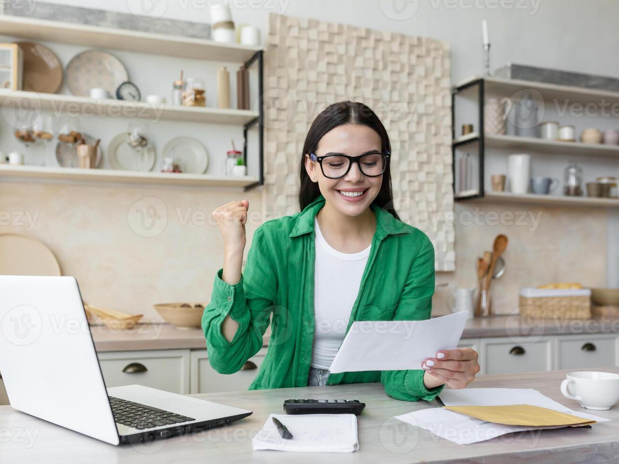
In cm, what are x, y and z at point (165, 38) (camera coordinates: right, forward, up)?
(-67, 271, 91)

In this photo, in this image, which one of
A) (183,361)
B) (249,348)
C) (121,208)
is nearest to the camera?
(249,348)

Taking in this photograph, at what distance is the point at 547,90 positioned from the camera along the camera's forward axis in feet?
11.4

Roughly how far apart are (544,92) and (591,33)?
74cm

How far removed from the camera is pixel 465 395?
132 cm

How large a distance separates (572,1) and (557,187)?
1271 mm

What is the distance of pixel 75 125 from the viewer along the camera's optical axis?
9.03 feet

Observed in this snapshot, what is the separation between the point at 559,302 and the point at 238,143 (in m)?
1.99

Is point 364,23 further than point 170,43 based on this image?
Yes

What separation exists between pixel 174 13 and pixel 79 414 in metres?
2.45

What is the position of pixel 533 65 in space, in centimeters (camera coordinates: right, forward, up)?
(142, 368, 106)

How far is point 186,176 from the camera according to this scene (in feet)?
8.83

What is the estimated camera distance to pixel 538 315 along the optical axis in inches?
129

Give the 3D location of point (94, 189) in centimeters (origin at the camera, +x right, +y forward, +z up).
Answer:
(-104, 279, 20)

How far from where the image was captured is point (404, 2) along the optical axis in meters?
3.39

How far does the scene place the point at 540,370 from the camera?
2951 millimetres

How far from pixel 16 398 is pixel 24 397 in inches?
1.9

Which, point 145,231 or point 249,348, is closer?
point 249,348

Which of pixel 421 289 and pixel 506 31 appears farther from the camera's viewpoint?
pixel 506 31

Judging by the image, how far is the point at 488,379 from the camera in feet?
4.99

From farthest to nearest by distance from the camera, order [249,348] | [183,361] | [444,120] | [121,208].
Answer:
[444,120]
[121,208]
[183,361]
[249,348]

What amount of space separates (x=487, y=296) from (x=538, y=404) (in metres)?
2.19

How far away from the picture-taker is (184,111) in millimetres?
2752
